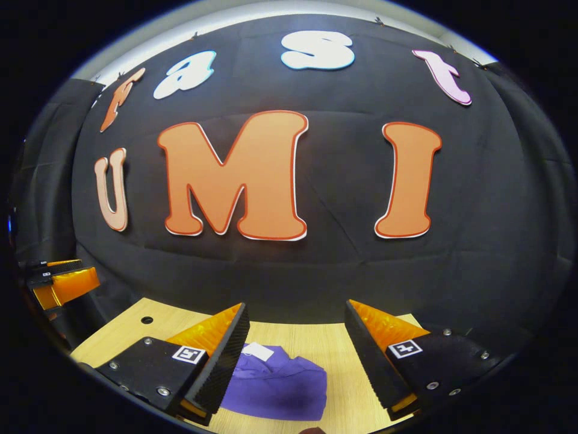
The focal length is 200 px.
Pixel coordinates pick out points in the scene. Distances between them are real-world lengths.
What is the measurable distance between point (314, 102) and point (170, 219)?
45.8 centimetres

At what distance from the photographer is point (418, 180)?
36.0 cm

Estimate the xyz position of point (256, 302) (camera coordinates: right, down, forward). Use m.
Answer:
(-0.093, 0.278, 0.503)

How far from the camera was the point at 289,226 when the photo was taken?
1.341ft

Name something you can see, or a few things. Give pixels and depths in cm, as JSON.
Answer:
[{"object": "white tag", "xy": [258, 351], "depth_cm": 41.0}, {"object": "wooden table", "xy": [324, 343], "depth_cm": 45.9}]

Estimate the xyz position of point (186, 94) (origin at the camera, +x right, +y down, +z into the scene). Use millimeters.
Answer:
(-267, -367, 356)

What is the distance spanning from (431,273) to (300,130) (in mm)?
556

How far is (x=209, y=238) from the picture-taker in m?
0.43

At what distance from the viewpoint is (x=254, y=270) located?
45.8cm

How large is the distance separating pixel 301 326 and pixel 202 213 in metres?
0.51

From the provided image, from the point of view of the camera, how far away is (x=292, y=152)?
363 mm

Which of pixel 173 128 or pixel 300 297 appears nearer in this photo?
pixel 173 128

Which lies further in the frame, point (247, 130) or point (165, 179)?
point (165, 179)

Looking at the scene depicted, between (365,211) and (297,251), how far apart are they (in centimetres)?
18.0

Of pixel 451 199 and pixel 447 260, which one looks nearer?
pixel 451 199

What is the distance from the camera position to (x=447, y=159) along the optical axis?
0.34 m

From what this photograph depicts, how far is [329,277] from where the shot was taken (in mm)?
453

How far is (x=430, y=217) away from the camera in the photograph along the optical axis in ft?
1.26
